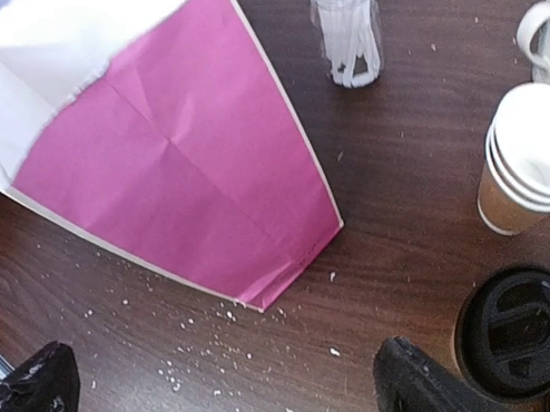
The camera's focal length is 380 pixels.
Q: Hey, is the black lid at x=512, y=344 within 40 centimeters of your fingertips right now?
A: Yep
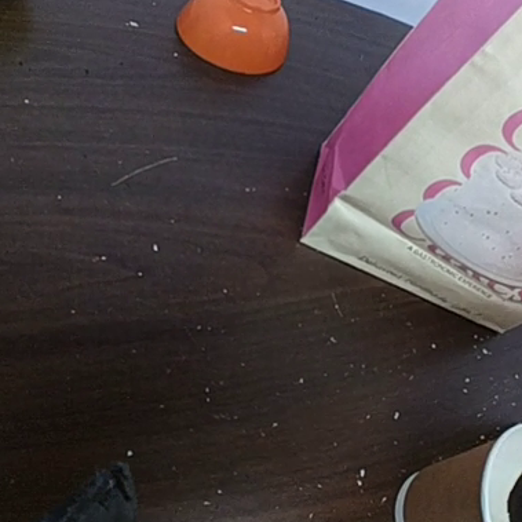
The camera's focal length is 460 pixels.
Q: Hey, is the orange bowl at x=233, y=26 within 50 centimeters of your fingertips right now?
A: Yep
